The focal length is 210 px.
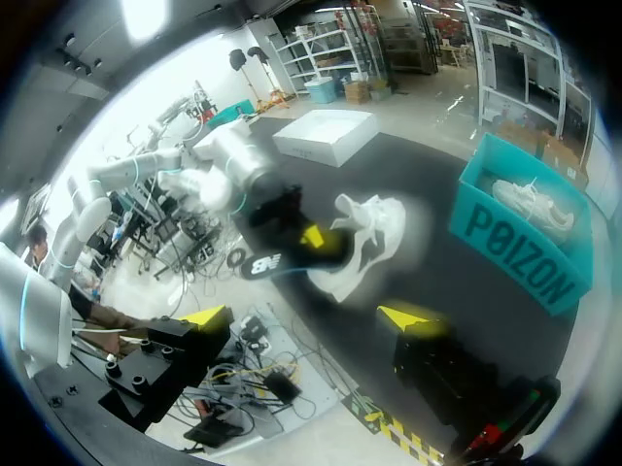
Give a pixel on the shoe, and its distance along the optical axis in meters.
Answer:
(364, 234), 0.409 meters

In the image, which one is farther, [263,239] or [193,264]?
[193,264]

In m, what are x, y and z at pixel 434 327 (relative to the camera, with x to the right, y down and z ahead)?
(0.061, 0.044, 0.075)

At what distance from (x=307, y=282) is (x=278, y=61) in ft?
17.204

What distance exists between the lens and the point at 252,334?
1.083 m

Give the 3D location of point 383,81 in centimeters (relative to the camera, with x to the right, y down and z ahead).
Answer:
(135.3, -263.1, 260.4)

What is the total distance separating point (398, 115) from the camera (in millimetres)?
2238

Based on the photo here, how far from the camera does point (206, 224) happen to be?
6.740 feet

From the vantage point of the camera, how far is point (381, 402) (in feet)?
0.874

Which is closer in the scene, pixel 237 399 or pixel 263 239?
pixel 263 239

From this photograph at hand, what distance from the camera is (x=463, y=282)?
1.099 ft

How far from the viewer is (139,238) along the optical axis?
2.749 m

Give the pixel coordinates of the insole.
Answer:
(283, 260)

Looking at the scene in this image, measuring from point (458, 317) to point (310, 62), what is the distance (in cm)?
512.8

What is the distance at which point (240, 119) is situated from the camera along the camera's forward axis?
4.166 ft

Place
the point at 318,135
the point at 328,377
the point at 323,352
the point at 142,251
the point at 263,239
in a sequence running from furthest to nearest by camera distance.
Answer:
the point at 142,251
the point at 323,352
the point at 328,377
the point at 318,135
the point at 263,239

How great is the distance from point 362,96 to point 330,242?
338.7 centimetres

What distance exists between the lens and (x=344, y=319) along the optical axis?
0.398 meters

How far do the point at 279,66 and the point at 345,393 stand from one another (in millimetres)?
5654
